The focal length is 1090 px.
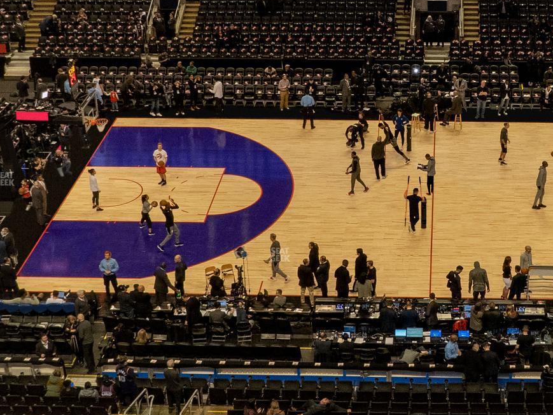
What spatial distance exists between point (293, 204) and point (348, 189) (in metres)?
1.69

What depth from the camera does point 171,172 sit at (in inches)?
1230

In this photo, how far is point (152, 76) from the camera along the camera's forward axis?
3682 centimetres

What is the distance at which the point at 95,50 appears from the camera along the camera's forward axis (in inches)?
1534

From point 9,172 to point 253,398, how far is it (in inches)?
534

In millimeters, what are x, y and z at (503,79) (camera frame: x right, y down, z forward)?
(7458, -4224, 35255)

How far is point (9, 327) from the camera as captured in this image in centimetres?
2352

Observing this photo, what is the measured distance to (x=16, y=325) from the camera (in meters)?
23.6

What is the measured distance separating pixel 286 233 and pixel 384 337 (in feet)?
19.8

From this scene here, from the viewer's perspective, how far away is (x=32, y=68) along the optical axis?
128ft

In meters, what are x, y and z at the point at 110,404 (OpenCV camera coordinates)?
(-2.91, 3.50, 20.00)

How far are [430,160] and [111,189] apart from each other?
8842 mm

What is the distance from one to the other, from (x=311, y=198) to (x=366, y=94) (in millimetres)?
7500

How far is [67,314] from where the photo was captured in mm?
23846

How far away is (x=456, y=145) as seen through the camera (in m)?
32.3

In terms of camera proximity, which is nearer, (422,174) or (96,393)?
(96,393)

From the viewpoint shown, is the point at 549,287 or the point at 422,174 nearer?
the point at 549,287

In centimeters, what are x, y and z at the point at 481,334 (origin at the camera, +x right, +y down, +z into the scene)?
(414, 258, 2170)

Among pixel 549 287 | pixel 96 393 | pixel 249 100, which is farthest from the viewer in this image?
pixel 249 100

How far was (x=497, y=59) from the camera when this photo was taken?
36.3 meters

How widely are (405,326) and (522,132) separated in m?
12.8

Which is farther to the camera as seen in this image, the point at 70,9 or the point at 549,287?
the point at 70,9

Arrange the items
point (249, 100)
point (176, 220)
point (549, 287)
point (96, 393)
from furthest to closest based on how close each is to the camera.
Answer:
point (249, 100)
point (176, 220)
point (549, 287)
point (96, 393)
